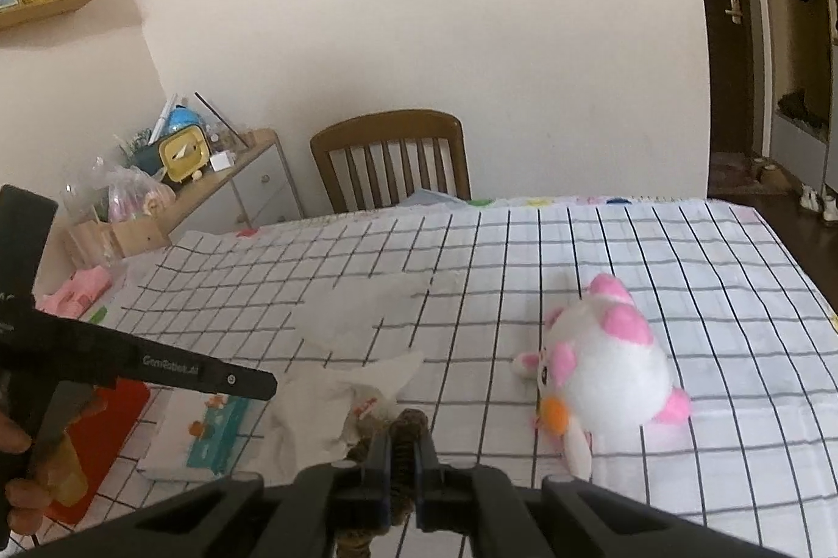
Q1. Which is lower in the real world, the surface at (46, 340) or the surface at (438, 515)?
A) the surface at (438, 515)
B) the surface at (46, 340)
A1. A)

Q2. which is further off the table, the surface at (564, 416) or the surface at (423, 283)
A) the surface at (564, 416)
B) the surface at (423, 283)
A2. A)

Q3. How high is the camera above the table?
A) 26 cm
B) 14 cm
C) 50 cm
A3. A)

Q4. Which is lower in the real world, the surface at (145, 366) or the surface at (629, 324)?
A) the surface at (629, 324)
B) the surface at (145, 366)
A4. A)

